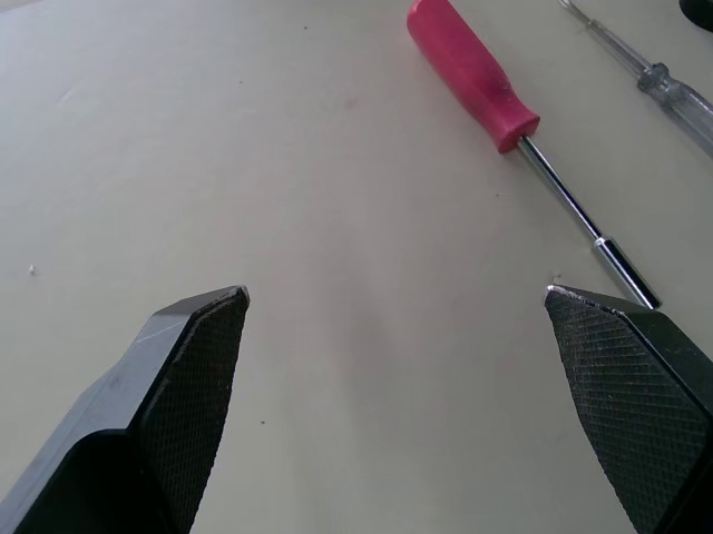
Query: Quick check: how far is the surface at [293, 145] from the surface at [348, 445]?
A) 13.3 cm
B) 7.3 cm
Result: A
Query: Less than 30 cm between the lens and the surface at [354, 304]?
A) No
B) Yes
Result: B
Query: how far away is the surface at [576, 30] from the camera in this shot
A) 12.1 cm
B) 21.6 cm
Result: B
Query: How far does the surface at [576, 30] sit from the surface at [354, 304]?
A) 11.6 cm
B) 26.8 cm
C) 17.6 cm
Result: C
Query: Farther one, the surface at [234, 296] or the surface at [348, 445]?
A) the surface at [234, 296]
B) the surface at [348, 445]
Result: B
